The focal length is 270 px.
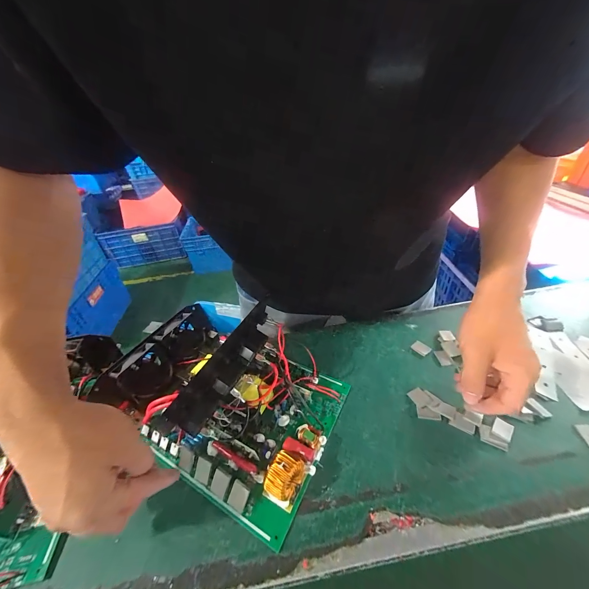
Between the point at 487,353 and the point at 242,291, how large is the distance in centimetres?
38.4

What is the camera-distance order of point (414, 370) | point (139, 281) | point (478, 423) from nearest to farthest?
1. point (478, 423)
2. point (414, 370)
3. point (139, 281)

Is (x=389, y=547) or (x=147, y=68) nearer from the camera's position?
(x=389, y=547)

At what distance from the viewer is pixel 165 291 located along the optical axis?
2087mm

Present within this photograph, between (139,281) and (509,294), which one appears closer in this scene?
(509,294)

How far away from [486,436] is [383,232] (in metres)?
0.328

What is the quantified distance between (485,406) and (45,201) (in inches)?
19.23

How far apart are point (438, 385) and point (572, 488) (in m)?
0.138

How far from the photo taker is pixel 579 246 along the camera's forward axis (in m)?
0.709

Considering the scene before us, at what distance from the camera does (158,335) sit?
15.16 inches

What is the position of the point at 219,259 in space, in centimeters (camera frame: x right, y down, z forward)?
(-58.9, -27.7, 211.7)

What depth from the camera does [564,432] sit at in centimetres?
29.2

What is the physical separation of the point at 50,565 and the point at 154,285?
6.871 ft

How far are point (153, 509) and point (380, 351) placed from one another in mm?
332

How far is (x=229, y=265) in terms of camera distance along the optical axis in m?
2.121

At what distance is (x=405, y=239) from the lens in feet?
1.550

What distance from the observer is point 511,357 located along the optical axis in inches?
10.77

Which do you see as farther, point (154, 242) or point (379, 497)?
point (154, 242)

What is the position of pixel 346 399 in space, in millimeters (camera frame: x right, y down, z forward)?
(68, 137, 349)

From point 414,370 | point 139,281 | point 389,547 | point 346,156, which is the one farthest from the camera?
point 139,281

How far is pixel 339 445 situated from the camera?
30.5 centimetres

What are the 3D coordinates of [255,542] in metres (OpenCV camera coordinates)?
(-0.036, 0.225, 0.244)

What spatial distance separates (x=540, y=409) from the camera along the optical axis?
12.02 inches
